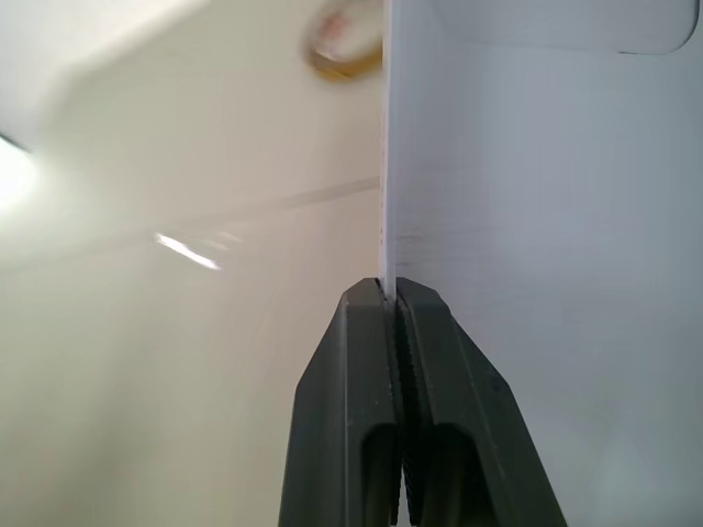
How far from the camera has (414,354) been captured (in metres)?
0.067

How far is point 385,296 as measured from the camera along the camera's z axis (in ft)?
0.275

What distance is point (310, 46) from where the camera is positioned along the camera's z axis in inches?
14.20

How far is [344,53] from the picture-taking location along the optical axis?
0.333m

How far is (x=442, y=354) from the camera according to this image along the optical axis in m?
0.067

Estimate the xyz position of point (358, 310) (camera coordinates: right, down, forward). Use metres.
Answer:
(0.002, 0.008, 0.076)

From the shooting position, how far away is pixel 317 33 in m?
0.365

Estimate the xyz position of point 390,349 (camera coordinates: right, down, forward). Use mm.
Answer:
(7, 14, 70)

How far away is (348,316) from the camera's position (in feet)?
0.243

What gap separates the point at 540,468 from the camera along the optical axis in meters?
0.057

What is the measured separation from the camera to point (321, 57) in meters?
0.344

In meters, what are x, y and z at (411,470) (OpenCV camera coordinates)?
(0.010, 0.031, 0.064)
